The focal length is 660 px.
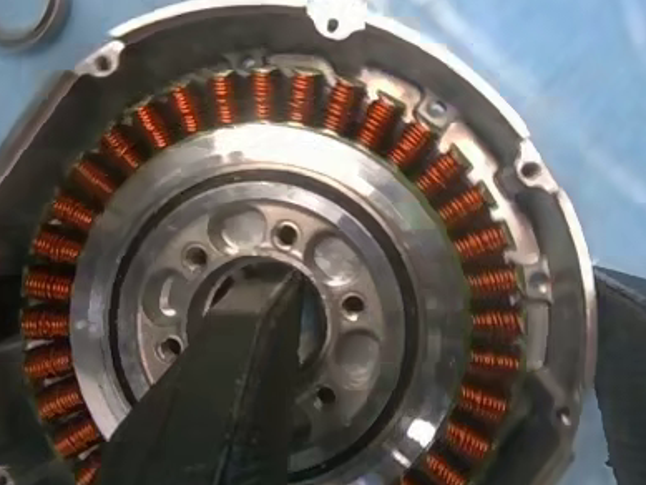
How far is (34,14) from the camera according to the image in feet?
0.420

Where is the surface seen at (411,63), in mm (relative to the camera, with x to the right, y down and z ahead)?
(14, -29, 104)

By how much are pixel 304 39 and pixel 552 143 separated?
0.155 ft

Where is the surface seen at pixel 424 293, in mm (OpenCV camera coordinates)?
(16, 8, 105)

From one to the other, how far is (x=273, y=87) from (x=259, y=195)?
1.8 cm

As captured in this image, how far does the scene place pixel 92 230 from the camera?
0.112m

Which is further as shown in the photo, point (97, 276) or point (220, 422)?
point (97, 276)

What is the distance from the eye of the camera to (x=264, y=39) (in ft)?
0.346

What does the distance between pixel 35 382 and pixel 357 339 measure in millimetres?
56

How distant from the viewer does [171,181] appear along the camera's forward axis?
10.8cm

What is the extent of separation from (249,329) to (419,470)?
4.1 centimetres

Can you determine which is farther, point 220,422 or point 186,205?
point 186,205

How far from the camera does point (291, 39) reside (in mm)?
105

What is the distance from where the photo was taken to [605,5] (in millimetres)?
113

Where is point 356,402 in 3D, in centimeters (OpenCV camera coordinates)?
(0.6, 2.6, 10.7)

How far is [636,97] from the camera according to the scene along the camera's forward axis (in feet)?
0.370

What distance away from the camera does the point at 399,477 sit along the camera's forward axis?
107 millimetres

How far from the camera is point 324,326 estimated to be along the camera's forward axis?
106 mm

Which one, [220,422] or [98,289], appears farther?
[98,289]

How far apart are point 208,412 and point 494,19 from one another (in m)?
0.086
